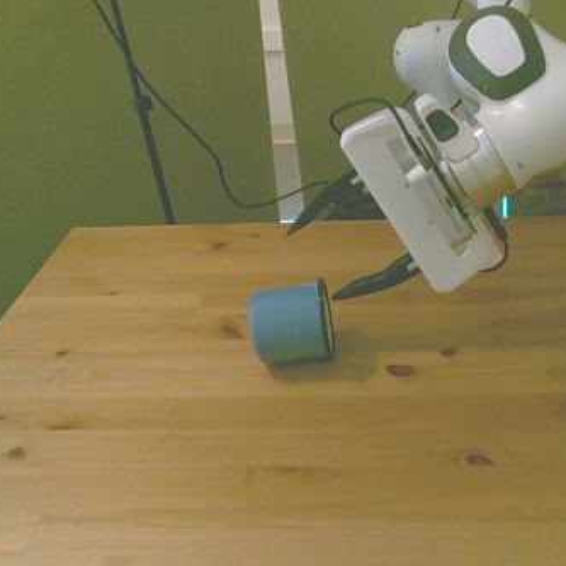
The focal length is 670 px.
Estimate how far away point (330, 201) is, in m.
0.68
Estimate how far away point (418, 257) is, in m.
0.69
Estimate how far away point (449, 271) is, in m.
0.70
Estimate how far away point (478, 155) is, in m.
0.64
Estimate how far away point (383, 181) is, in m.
0.67
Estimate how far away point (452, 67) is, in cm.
66.9
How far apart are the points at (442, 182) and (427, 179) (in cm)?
1.7
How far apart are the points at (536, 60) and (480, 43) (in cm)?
5.7
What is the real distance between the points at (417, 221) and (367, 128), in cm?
10.6
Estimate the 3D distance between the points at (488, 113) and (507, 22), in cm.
8.6
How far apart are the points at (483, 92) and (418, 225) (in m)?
0.14
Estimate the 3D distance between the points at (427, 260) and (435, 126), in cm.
13.9
